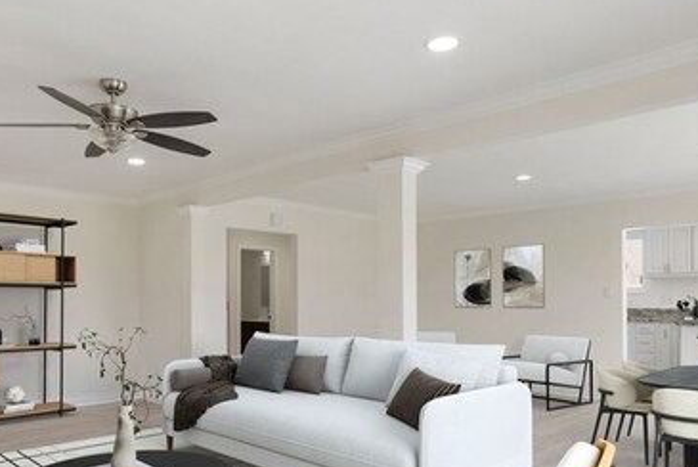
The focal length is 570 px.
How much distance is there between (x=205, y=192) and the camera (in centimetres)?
595

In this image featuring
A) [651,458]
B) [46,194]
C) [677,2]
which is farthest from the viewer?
[46,194]

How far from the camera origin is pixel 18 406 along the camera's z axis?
5227 millimetres

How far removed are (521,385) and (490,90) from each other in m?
1.77

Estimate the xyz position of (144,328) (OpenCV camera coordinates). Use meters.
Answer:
(-2.50, 1.16, 6.68)

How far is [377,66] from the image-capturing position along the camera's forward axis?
3214mm

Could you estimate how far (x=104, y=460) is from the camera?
2.52m

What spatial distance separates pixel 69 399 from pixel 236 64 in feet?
15.7

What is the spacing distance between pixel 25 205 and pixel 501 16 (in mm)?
5276

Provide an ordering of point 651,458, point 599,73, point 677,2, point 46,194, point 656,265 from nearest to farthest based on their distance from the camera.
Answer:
point 677,2 → point 599,73 → point 651,458 → point 46,194 → point 656,265

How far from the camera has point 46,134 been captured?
165 inches

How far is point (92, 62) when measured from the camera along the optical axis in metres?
2.99

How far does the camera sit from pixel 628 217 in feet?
23.1

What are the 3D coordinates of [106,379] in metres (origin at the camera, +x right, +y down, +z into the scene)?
(-2.91, 1.75, 6.44)

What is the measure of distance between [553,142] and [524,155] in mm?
412

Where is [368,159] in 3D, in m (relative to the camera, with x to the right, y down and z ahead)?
(0.13, -0.55, 4.49)

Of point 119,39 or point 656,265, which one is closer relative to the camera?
point 119,39

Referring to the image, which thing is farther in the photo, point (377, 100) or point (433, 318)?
point (433, 318)

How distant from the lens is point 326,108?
3852 mm

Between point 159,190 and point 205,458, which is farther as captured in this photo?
point 159,190

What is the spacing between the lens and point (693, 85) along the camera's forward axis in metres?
3.09

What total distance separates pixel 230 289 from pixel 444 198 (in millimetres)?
3276

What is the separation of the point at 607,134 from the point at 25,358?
5.86 metres
